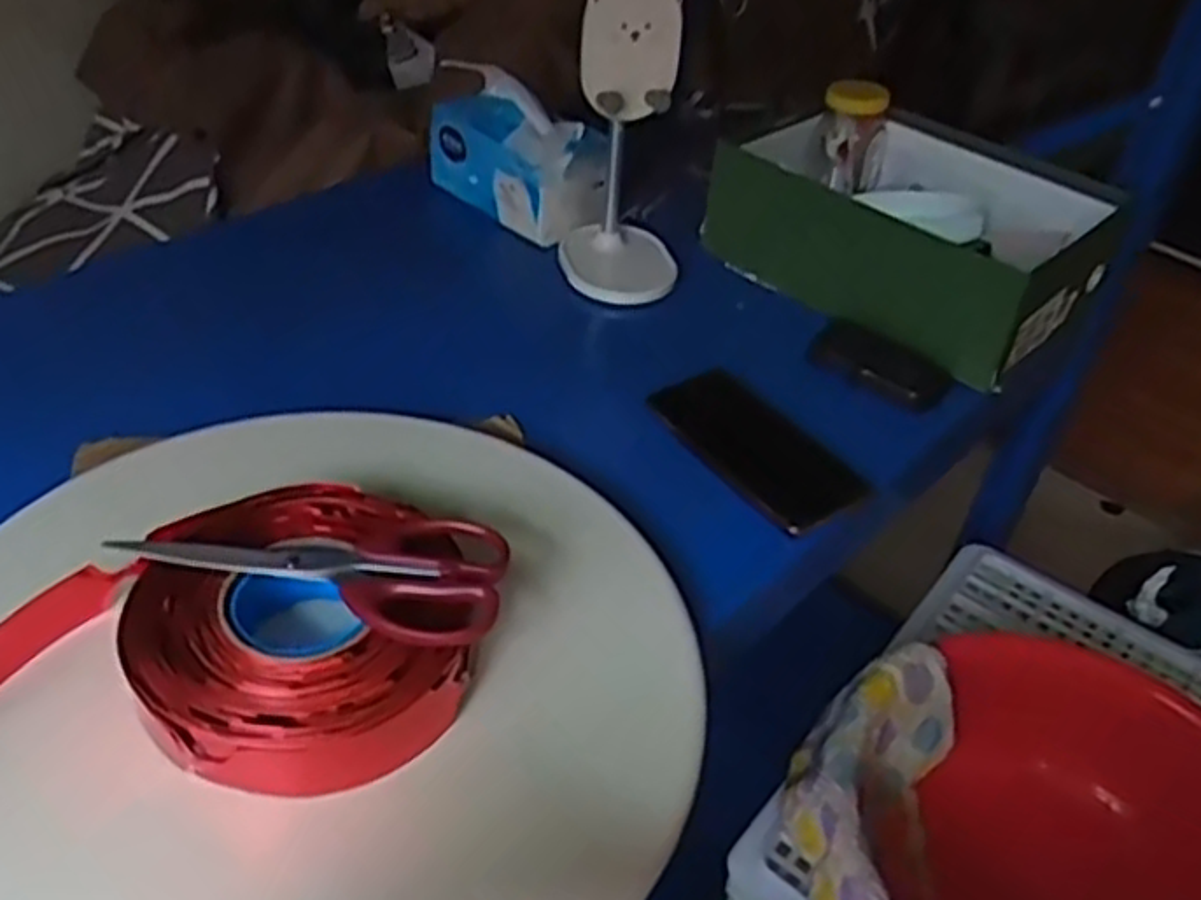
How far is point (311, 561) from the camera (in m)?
0.53
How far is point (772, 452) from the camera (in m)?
0.72
